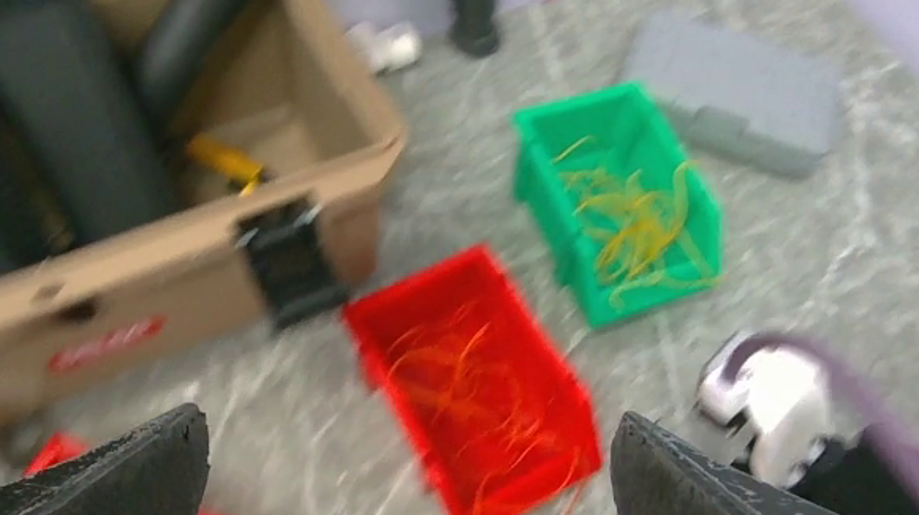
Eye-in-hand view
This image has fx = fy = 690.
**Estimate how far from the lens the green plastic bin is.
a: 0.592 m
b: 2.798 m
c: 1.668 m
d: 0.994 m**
a: 0.592 m

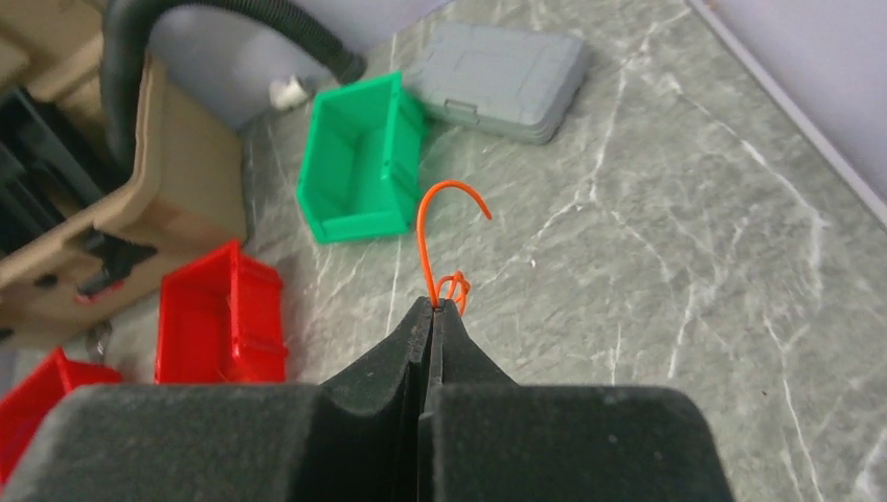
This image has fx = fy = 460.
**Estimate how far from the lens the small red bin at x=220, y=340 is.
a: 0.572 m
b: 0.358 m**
a: 0.572 m

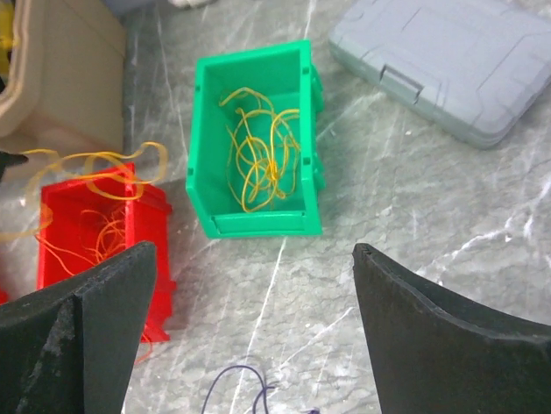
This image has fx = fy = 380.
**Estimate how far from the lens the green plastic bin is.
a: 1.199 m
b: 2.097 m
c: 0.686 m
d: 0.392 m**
d: 0.392 m

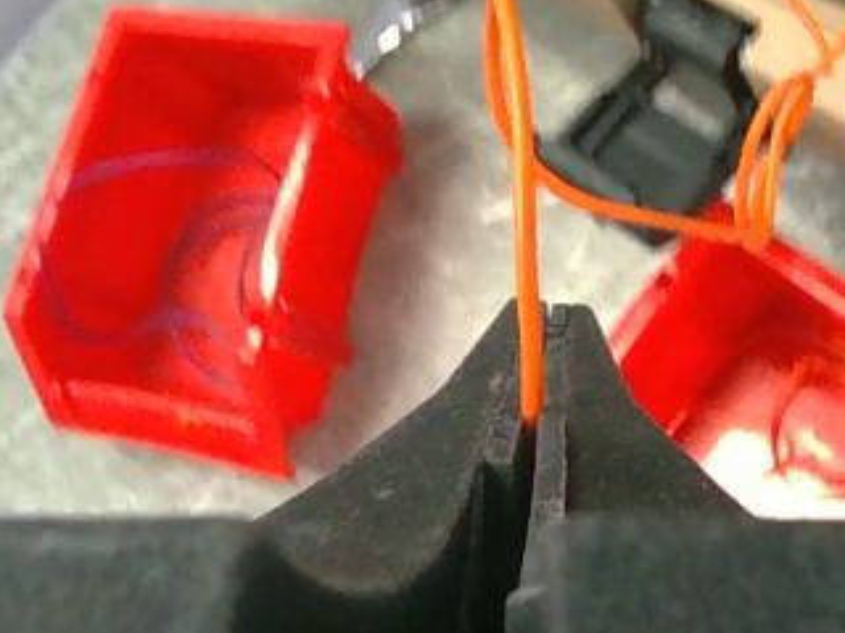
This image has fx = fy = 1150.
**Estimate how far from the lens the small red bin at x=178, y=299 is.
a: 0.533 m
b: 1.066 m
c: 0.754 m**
a: 0.533 m

